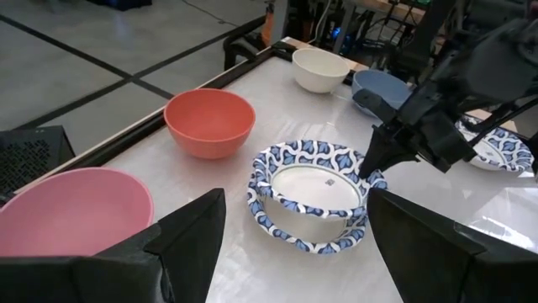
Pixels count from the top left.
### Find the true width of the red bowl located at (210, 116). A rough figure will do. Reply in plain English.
The red bowl located at (210, 116) has a width of 143 millimetres.

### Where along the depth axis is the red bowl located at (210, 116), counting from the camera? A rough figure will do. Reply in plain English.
The z-distance from the camera to the red bowl located at (210, 116) is 521 millimetres.

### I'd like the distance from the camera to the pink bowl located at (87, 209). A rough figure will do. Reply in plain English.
The camera sees the pink bowl located at (87, 209) at a depth of 338 millimetres.

